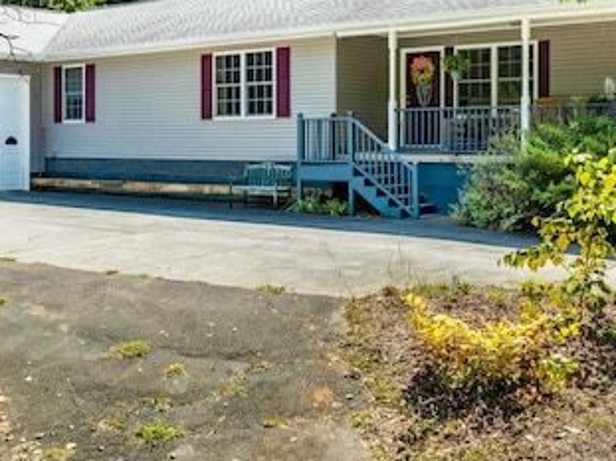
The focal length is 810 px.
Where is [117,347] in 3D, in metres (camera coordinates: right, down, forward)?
(-1.35, 0.82, 5.76)

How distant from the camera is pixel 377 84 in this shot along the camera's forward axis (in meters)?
16.3

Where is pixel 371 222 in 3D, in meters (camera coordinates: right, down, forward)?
(0.99, -0.14, 12.86)

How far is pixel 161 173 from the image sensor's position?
17425mm

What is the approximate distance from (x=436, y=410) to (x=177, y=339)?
2.12 meters

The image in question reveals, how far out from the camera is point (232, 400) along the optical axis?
487cm

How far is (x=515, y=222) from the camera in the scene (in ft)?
37.4

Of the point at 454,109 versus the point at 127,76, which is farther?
the point at 127,76

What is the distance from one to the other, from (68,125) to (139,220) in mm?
7043

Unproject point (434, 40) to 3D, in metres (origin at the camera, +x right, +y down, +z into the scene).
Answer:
(2.48, -3.73, 15.73)

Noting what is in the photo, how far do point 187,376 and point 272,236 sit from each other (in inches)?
236

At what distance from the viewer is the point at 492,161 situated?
39.8 feet

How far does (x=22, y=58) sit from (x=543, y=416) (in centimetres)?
1590

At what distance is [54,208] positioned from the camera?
14476mm

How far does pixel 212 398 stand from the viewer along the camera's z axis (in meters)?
4.90

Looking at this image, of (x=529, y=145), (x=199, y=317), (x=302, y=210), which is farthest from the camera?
(x=302, y=210)

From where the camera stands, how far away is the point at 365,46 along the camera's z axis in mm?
15811

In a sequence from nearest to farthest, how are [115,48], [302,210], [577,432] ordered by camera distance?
[577,432] → [302,210] → [115,48]

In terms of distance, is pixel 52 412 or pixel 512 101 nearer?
pixel 52 412

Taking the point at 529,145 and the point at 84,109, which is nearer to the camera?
the point at 529,145

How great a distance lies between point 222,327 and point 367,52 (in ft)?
35.3

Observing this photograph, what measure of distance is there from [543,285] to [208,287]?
3.10m

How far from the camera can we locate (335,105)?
15122 millimetres
